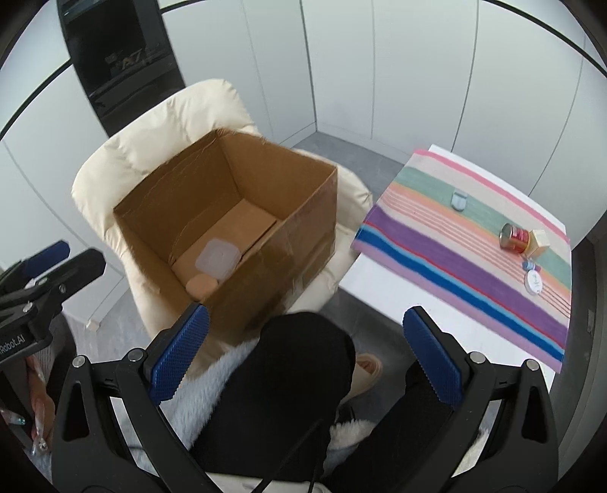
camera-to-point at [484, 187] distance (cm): 48.5
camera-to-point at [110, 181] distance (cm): 38.9
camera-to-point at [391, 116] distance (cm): 104.3
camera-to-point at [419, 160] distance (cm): 56.1
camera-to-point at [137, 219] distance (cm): 37.6
